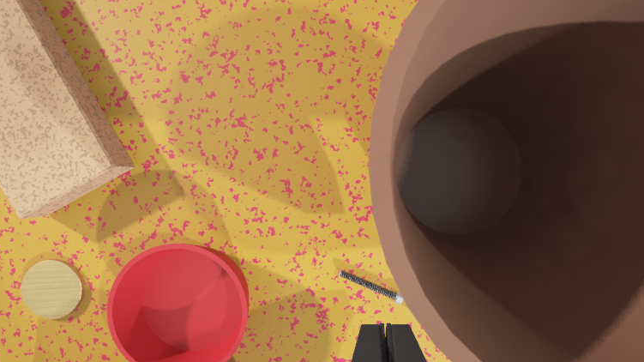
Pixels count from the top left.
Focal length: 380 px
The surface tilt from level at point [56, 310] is 0°.
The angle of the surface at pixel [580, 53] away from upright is 7°.
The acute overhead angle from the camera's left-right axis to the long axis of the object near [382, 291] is 23°.
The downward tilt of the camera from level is 85°.
